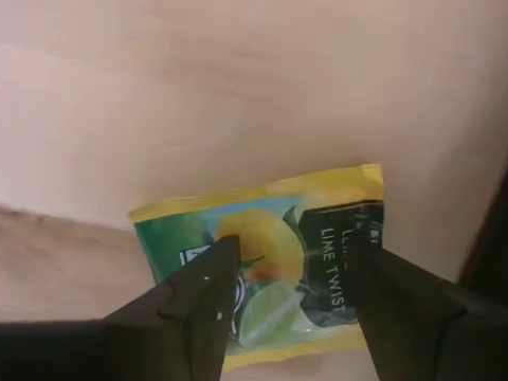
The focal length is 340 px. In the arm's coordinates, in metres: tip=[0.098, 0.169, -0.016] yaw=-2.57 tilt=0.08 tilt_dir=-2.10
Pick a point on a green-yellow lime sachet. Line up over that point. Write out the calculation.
Green-yellow lime sachet: pixel (275, 249)
Where the gripper would land: (295, 250)
Offset right in the picture ~ -0.006 m
Offset up in the picture ~ 0.003 m
Picture right, in the arm's axes = (cos(yaw), sin(yaw)) = (cos(-2.57), sin(-2.57)) = (-0.841, -0.541)
Picture up, in the arm's axes = (-sin(yaw), cos(yaw)) = (0.541, -0.841)
Move = offset right * picture right + offset up * picture up = -0.006 * (-0.841, -0.541) + 0.003 * (0.541, -0.841) = (0.007, 0.001) m
Goal = tip + move = (0.098, 0.169) + (0.007, 0.001) = (0.105, 0.170) m
Length of the move = sqrt(0.007**2 + 0.001**2) = 0.007 m
Lined up already (within 0.02 m)? 0.007 < 0.02, so yes
